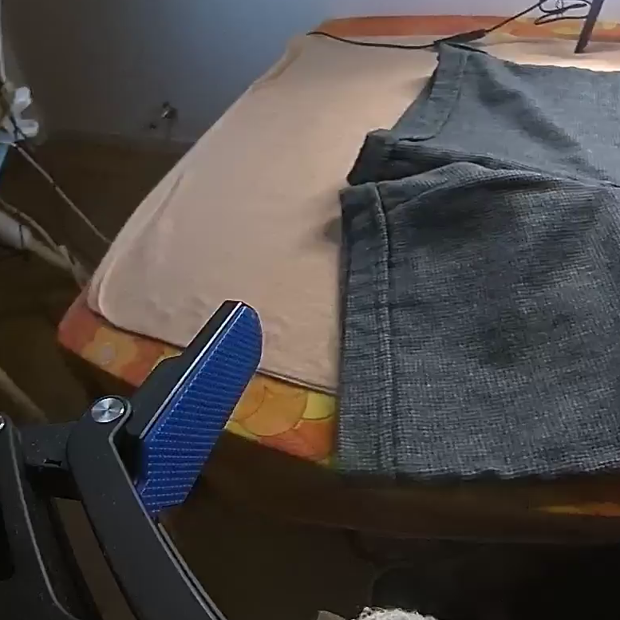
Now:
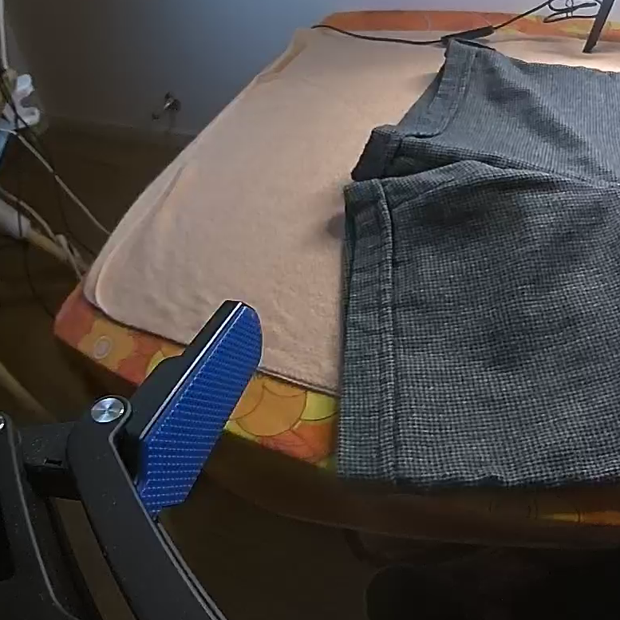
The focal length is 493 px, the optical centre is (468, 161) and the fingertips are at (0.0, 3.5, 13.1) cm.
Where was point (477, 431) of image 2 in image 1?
[474, 426]
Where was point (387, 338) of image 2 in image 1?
[384, 338]
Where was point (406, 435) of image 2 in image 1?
[405, 431]
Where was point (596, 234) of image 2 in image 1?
[588, 232]
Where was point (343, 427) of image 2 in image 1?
[343, 425]
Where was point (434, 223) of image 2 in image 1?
[429, 225]
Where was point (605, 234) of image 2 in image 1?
[597, 232]
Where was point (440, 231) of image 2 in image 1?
[434, 232]
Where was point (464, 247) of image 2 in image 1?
[459, 247]
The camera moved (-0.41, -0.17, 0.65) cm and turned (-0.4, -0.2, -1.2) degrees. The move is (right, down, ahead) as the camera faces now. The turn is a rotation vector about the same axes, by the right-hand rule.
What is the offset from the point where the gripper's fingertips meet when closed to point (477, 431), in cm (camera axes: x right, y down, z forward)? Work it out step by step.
In image 1: (474, 426)
Lens distortion: too large to triangulate
Depth ~ 23.4 cm
Right of the camera ~ 0.5 cm
Down from the camera ~ 14.4 cm
Offset = (right, down, depth) - fingertips = (0.5, 14.4, 23.4) - (0.0, 3.5, 13.1) = (0.5, 10.9, 10.3) cm
Between the fingers? no
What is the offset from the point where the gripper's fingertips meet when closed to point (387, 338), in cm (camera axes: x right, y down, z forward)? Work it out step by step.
In image 1: (384, 338)
Lens distortion: small
With the camera's turn undone = (384, 338) rotated by (0.4, 0.2, 1.2) degrees = (382, 332)
Shift in y = 332 - 338 = -6 px, too small to triangulate
Depth ~ 27.8 cm
Right of the camera ~ -4.8 cm
Down from the camera ~ 10.6 cm
Offset = (right, down, depth) - fingertips = (-4.8, 10.6, 27.8) - (0.0, 3.5, 13.1) = (-4.8, 7.1, 14.7) cm
Between the fingers? no
